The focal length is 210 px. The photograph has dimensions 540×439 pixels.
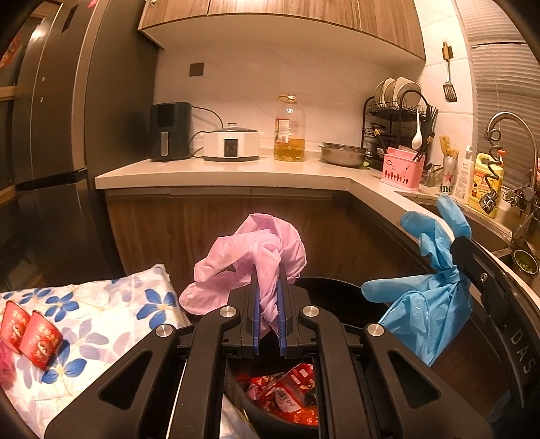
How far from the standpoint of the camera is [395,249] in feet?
1.478

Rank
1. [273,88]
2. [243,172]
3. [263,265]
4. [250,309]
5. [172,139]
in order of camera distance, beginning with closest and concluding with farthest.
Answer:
[250,309], [263,265], [243,172], [172,139], [273,88]

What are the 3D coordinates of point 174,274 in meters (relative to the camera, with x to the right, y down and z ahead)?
(-0.405, 0.230, 0.817)

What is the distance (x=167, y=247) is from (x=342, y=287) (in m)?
0.698

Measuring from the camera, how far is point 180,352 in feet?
0.199

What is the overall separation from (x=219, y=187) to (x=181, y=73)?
891mm

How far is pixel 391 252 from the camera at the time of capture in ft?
1.535

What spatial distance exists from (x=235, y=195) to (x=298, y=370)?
562 millimetres

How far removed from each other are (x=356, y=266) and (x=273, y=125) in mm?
889

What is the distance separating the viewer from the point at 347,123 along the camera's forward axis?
3.723ft

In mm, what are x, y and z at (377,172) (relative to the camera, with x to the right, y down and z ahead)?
(573, -253, 968)

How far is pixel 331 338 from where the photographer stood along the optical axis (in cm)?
6.2

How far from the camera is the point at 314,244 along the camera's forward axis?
0.801 metres

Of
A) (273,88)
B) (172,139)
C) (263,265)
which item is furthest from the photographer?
(273,88)

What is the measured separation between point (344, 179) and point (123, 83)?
42.21 inches

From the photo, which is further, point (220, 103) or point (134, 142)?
point (220, 103)

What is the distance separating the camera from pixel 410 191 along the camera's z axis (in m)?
0.589

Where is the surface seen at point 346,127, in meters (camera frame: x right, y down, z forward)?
(0.482, -0.584, 1.143)

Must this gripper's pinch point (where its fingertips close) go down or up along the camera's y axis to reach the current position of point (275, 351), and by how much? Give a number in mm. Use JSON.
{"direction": "down", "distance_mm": 187}

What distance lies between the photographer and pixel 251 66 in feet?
3.190

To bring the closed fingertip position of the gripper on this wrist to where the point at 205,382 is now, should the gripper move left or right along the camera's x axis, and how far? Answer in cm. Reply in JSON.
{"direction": "left", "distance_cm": 1.7}

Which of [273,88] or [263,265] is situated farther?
[273,88]

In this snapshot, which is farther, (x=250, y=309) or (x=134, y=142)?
(x=134, y=142)

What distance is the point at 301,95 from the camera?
1.062 m

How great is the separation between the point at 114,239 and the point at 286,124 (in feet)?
3.192

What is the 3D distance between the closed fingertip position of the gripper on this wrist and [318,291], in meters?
0.210

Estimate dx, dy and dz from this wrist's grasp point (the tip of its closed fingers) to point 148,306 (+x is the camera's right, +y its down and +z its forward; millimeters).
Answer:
(-220, 122, 185)
